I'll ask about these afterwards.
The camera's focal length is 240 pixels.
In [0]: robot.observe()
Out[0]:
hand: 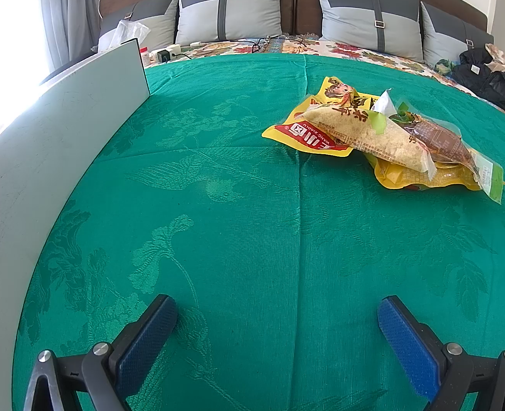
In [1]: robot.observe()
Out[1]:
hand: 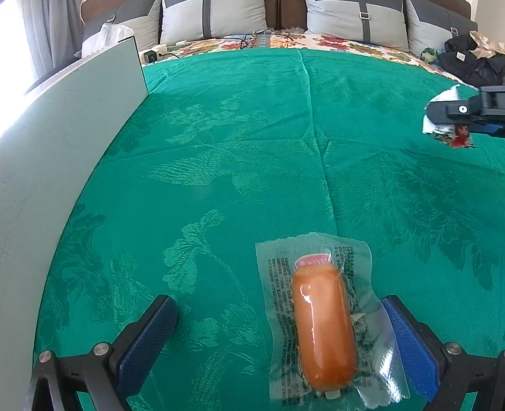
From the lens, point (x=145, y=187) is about 174 millimeters away.
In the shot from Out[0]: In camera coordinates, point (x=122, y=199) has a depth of 171 millimeters.
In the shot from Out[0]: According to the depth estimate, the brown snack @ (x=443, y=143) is 141 millimeters from the camera.
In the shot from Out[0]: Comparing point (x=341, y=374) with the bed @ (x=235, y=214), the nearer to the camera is point (x=341, y=374).
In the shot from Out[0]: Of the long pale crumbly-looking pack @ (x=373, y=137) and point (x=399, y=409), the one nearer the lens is point (x=399, y=409).
